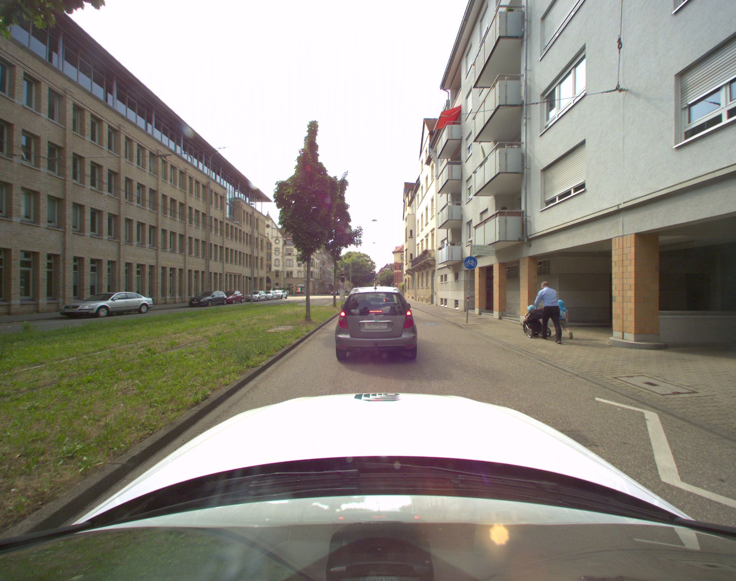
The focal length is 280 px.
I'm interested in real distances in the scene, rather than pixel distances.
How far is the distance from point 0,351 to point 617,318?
15.0 metres

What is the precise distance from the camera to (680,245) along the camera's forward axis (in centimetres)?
998

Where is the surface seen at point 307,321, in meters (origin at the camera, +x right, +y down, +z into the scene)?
(-2.82, 1.39, 11.93)

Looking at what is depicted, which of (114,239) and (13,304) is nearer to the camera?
(13,304)

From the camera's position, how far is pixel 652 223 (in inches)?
247

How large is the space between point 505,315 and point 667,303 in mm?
6402

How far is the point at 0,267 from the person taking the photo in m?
14.9

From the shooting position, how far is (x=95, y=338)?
26.3 ft

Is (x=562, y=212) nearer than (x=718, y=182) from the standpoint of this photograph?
No

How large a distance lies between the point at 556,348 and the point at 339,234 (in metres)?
15.7

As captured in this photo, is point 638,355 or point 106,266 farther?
point 106,266

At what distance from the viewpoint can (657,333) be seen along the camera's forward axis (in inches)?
266

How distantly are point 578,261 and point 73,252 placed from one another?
1145 inches

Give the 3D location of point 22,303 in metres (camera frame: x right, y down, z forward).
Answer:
(-19.85, 0.81, 15.56)

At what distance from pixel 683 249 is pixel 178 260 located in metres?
36.7

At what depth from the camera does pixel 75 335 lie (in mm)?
8646

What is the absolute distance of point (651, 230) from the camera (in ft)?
21.1

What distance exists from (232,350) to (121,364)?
74.4 inches

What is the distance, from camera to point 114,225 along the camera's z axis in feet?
70.2

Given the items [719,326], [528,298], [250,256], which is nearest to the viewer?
[719,326]

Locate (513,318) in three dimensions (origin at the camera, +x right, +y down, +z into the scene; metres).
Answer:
(6.39, 1.32, 12.53)

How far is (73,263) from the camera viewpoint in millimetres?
18396

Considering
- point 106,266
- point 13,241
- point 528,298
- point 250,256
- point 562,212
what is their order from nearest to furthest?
1. point 562,212
2. point 528,298
3. point 13,241
4. point 106,266
5. point 250,256
